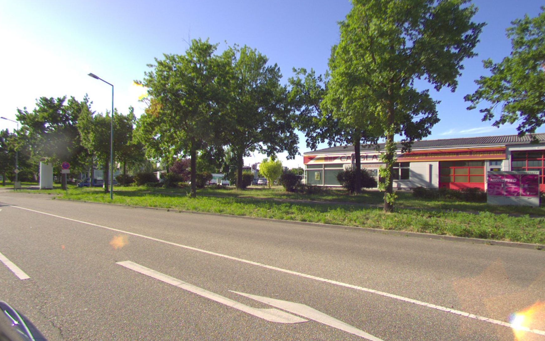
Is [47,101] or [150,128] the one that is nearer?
[150,128]

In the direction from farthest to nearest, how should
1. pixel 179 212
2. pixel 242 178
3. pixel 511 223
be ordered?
pixel 242 178 > pixel 179 212 > pixel 511 223

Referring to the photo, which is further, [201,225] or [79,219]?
[79,219]

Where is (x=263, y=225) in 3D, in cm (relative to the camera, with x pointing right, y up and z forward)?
(-33, -197, 1144)

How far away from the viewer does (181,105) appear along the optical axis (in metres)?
16.8

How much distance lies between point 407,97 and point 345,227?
5189mm

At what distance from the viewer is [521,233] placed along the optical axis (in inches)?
327

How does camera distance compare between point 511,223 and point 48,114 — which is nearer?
point 511,223

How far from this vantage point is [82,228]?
981 cm

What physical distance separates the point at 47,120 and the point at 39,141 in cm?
303

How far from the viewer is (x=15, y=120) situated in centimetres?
3335

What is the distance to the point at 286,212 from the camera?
13.3 metres

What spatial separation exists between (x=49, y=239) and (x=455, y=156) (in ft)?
97.2

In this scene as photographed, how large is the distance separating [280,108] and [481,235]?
777 inches

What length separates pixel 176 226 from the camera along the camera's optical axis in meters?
10.7

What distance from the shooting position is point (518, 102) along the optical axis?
14042 mm

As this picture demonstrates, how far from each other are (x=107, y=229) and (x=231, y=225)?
401 cm

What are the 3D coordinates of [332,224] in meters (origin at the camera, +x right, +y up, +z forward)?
(2.13, -1.86, 10.95)

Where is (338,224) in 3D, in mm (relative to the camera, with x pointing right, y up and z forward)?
(2306, -1851, 10845)

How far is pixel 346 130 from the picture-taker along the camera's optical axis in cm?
1848

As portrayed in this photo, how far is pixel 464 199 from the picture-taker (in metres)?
17.7

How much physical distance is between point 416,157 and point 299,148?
11206 mm

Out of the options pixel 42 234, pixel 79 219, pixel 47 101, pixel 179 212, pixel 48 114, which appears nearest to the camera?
pixel 42 234
